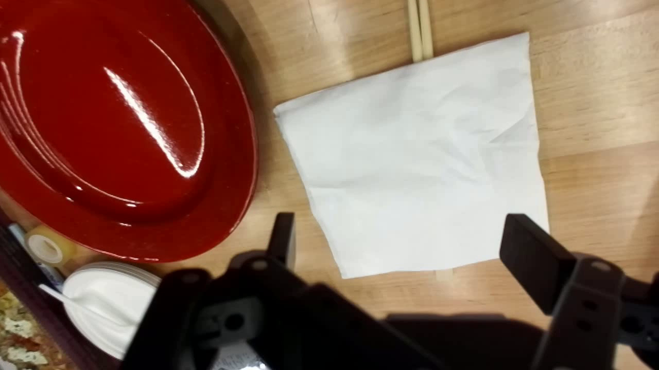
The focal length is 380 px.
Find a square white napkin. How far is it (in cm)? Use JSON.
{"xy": [421, 164], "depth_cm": 26.8}
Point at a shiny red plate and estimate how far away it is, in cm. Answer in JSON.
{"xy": [129, 129], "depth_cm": 31.5}
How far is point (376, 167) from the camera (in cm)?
27.7
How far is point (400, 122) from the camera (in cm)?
25.5
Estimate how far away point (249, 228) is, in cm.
33.4
